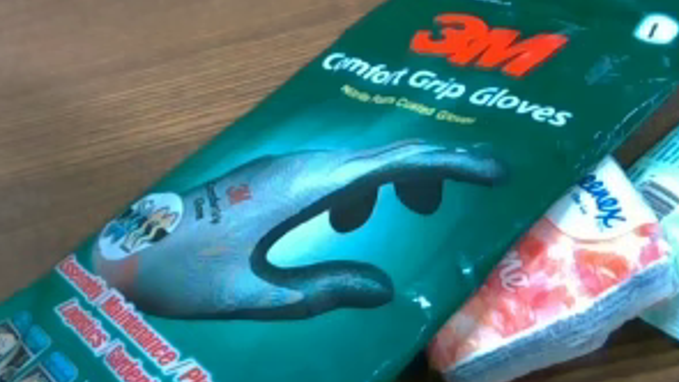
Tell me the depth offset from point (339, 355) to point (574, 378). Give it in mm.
38
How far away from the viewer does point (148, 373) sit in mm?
196
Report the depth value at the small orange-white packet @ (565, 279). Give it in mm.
200
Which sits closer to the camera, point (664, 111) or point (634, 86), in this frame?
point (634, 86)
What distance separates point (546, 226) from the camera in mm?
206
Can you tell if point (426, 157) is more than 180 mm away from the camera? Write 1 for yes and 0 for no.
1
